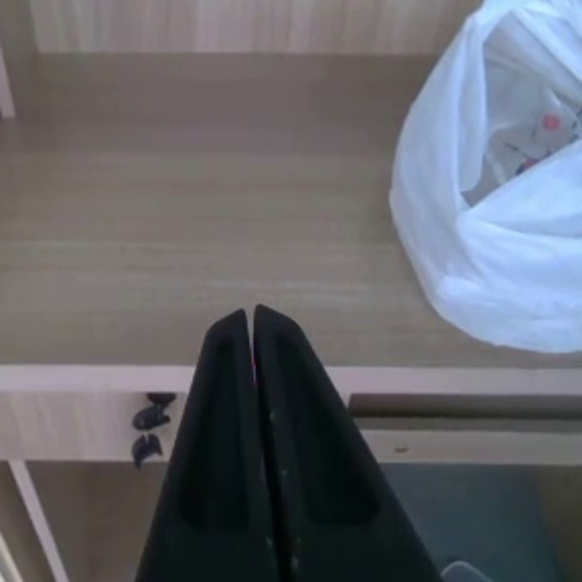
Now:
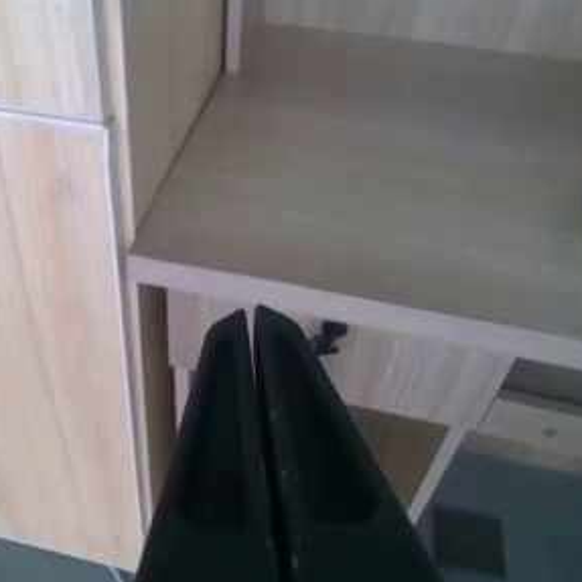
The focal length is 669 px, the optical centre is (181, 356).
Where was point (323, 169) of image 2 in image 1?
[120, 216]
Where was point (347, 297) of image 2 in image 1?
[166, 366]
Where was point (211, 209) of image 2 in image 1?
[2, 287]
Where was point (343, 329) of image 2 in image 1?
[170, 397]
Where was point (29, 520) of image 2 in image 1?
out of view
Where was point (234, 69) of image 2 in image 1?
[10, 114]
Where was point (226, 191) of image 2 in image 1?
[16, 262]
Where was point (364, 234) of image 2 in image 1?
[172, 286]
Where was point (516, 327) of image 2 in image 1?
[342, 365]
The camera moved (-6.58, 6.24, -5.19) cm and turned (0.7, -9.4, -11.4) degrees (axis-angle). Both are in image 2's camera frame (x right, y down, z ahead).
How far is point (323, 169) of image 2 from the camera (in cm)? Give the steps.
Match in image 1: (120, 216)
Lens distortion: small
Without the rotation = (120, 216) rotated by (-0.7, 9.4, 11.4) degrees = (257, 226)
Disparity in x = 257 - 323 = -66 px
Pixels from centre = 257 - 181 = 76 px
Depth = (focal length · move right - pixels from centre · move ahead) / disparity = (669 · (-6.58) - 76 · (-5.19)) / (-66) = (-4402.02 - (-394.44)) / (-66) = -4007.58 / (-66) = 60.7 cm
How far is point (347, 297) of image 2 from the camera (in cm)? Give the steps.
Match in image 1: (166, 366)
Lens distortion: small
Without the rotation = (166, 366) rotated by (-0.7, 9.4, 11.4) degrees = (273, 382)
Disparity in y = 382 - 297 = 85 px
Pixels from centre = 382 - 356 = 26 px
Depth = (focal length · move down - pixels from centre · move ahead) / disparity = (669 · 6.24 - 26 · (-5.19)) / 85 = (4174.56 - (-134.94)) / 85 = 4309.5 / 85 = 50.7 cm
